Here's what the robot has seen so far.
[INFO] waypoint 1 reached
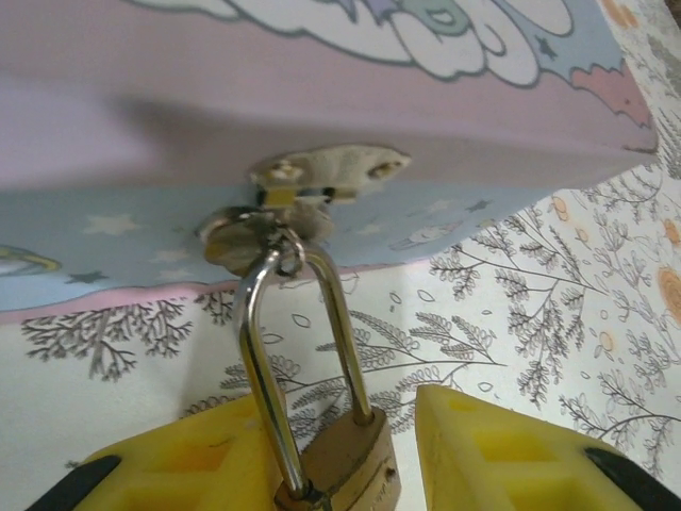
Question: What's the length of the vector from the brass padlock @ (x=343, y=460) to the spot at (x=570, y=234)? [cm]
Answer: around 17.2 cm

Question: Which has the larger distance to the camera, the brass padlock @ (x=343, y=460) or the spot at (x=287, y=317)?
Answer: the spot at (x=287, y=317)

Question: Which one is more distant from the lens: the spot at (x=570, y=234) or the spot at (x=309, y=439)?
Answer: the spot at (x=570, y=234)

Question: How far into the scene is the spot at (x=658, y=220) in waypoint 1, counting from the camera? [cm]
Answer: around 27.0 cm

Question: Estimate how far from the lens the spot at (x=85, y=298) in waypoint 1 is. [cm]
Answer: around 8.6 cm

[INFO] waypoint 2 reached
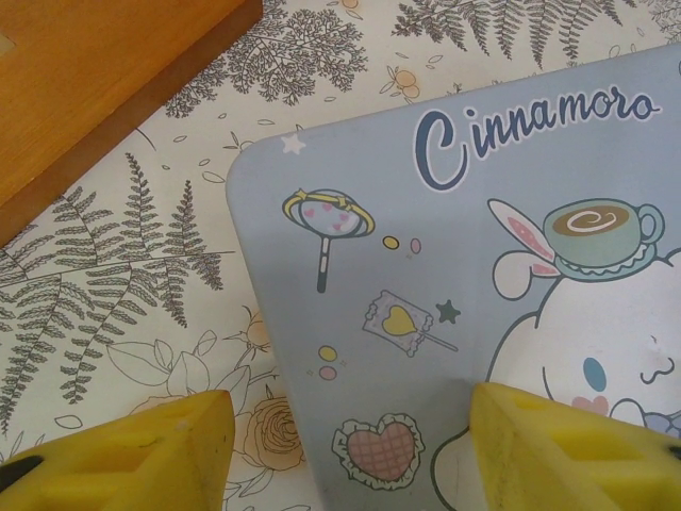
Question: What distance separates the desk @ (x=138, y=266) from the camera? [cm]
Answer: around 16.4 cm

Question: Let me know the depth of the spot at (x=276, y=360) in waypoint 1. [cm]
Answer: around 10.7 cm

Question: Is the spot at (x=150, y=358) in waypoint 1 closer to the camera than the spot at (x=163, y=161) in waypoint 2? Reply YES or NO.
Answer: YES

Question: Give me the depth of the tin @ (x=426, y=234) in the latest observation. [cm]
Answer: around 10.5 cm

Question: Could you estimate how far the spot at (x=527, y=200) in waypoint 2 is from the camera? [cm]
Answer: around 10.9 cm

